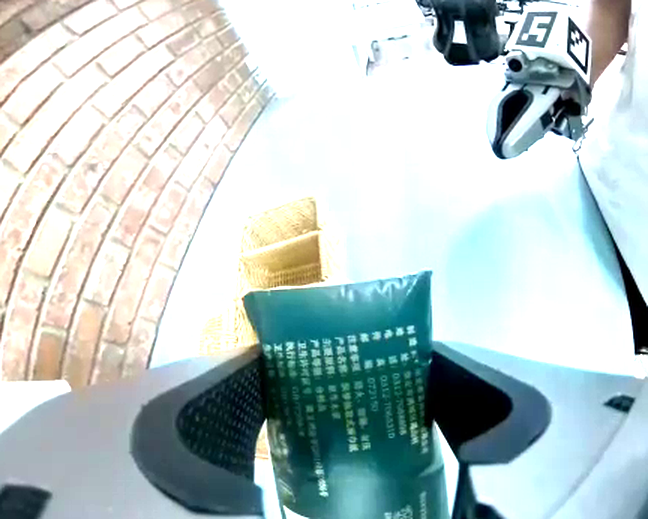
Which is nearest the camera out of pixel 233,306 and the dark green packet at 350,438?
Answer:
the dark green packet at 350,438
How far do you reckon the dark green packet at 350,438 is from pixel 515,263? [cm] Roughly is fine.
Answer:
30 cm
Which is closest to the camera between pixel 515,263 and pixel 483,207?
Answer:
pixel 515,263
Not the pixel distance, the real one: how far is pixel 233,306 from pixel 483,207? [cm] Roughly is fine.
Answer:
37 cm
